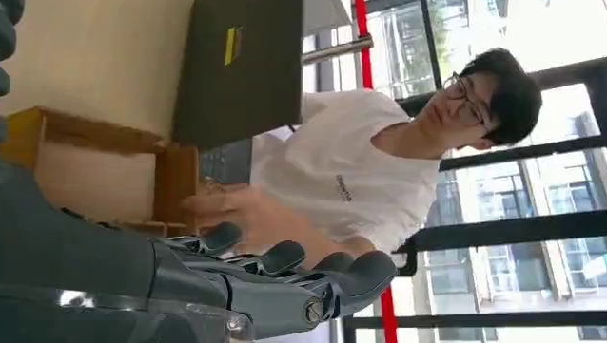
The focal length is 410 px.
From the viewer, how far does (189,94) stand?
25.82 inches

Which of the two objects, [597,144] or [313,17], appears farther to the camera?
[597,144]

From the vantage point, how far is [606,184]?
8.916 feet

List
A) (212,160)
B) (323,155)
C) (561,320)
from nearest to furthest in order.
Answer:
1. (212,160)
2. (323,155)
3. (561,320)

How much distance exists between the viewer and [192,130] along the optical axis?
0.620 metres

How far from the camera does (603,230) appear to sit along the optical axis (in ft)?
8.721

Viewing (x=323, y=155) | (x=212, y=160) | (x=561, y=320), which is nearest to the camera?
(x=212, y=160)

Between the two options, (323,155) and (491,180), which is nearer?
(323,155)

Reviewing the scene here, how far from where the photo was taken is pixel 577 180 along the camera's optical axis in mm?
2798

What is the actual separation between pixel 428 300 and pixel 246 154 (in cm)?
254.9

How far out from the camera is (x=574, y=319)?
8.418 feet

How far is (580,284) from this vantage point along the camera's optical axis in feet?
8.708

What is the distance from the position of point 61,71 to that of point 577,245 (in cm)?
309.8

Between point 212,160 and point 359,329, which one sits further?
point 359,329

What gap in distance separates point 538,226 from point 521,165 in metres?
0.441

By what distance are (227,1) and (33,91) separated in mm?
360

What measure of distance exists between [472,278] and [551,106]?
1355mm

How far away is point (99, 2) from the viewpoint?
539 mm

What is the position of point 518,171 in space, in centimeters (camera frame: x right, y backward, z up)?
(151.6, -297.2, 0.3)

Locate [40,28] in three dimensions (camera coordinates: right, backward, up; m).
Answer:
(-0.301, -0.449, 0.164)

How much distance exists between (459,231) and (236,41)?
2743mm

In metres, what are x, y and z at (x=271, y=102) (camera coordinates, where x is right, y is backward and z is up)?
(-0.043, -0.540, 0.092)

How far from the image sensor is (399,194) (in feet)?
3.524
